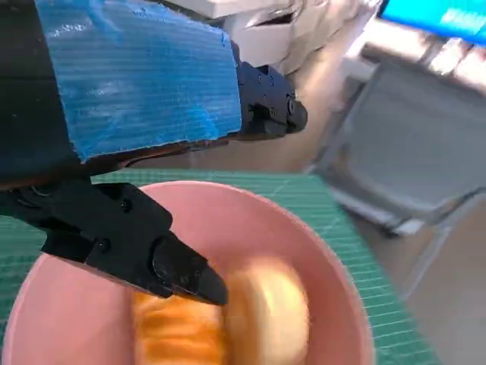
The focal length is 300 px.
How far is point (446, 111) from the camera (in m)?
0.791
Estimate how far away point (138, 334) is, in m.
0.201
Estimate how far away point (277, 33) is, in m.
1.538
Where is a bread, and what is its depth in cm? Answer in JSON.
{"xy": [178, 330], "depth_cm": 19.4}
